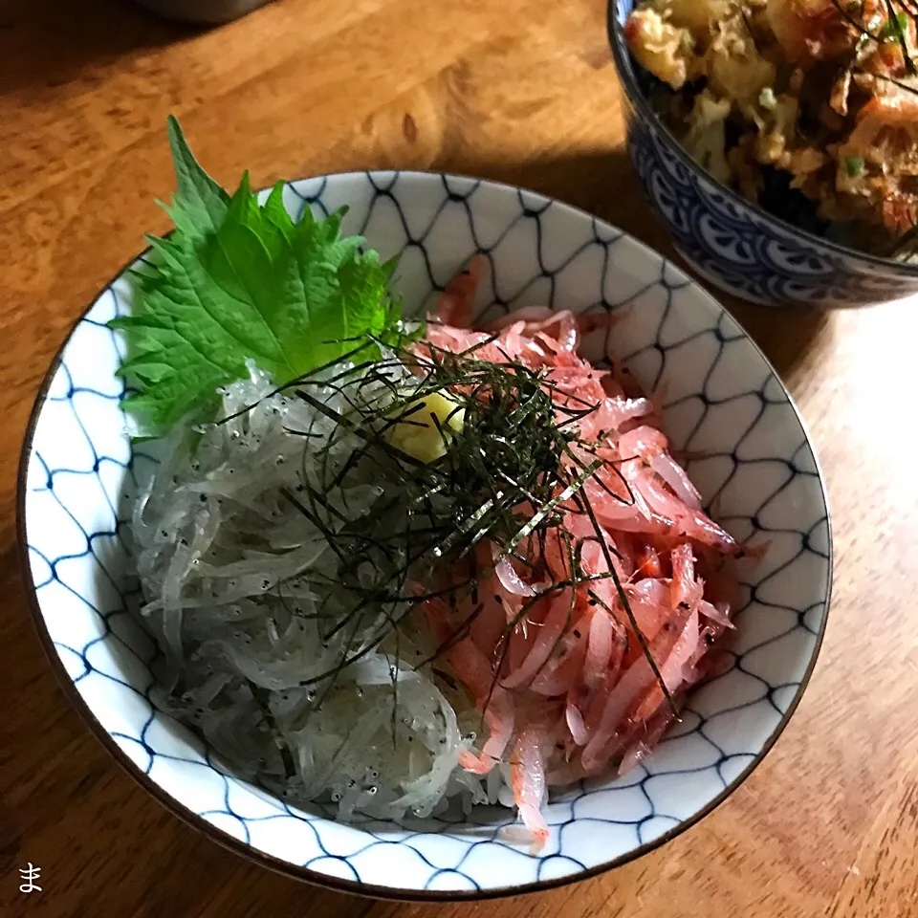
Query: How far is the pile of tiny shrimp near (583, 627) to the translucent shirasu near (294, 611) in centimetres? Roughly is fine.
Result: 6 cm
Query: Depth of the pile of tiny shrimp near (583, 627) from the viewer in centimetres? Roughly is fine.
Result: 28 cm
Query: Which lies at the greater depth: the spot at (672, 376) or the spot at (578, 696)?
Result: the spot at (672, 376)
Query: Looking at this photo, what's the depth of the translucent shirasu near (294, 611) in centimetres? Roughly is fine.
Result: 28 cm
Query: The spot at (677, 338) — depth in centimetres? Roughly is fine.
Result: 32 cm
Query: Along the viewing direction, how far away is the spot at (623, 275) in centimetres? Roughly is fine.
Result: 32 cm
